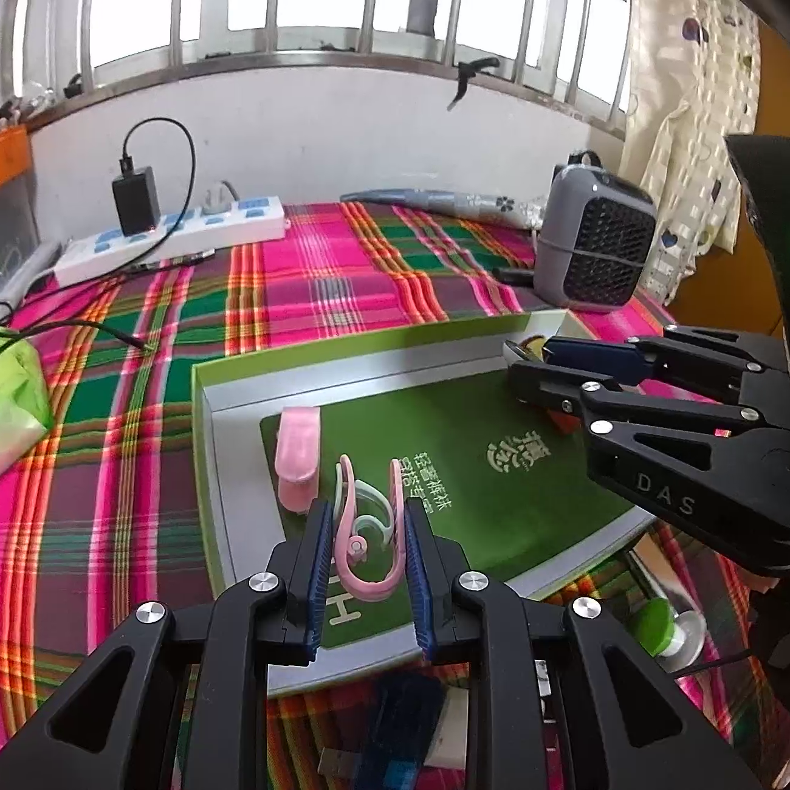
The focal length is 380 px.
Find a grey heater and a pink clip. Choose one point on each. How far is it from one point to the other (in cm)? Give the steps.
Grey heater: at (595, 239), depth: about 23.3 cm
Pink clip: at (298, 440), depth: about 15.5 cm
Offset across the image: about 25.9 cm
Depth offset = 23.3 - 15.5 = 7.8 cm
Straight-line distance = sqrt(offset across the image^2 + depth offset^2) = sqrt(25.9^2 + 7.8^2) = 27.0 cm
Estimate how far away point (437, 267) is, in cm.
31.9
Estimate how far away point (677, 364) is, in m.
0.119
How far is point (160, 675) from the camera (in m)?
0.049
